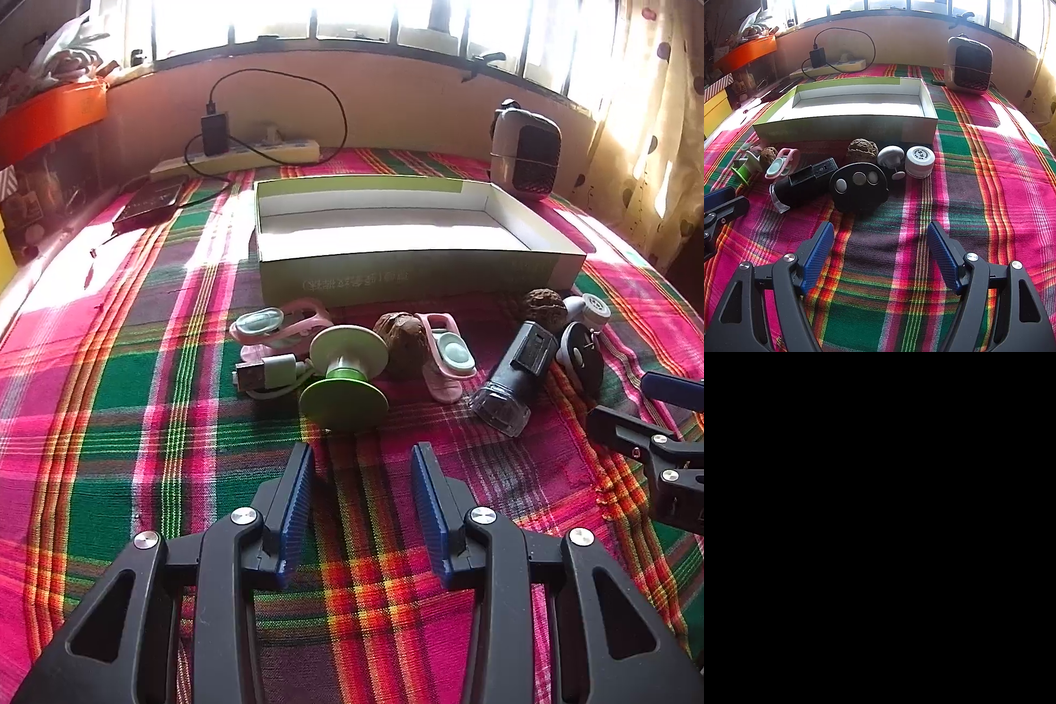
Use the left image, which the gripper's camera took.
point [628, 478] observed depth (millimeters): 118
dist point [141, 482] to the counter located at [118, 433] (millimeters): 32
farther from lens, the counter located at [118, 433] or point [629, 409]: point [629, 409]
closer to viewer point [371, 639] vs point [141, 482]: point [371, 639]
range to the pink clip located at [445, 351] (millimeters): 142
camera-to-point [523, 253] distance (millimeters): 193
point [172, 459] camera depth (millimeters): 122
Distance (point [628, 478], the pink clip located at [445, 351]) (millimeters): 122
